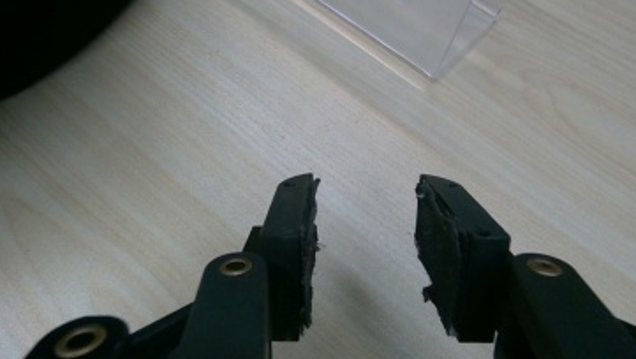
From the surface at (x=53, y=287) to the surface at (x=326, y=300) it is 93 millimetres.
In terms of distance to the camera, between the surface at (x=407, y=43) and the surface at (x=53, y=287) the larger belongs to the surface at (x=407, y=43).
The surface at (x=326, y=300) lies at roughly 135 millimetres from the camera.
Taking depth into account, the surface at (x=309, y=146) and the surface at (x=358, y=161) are 22 millimetres apart.
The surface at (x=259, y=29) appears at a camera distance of 191 millimetres.
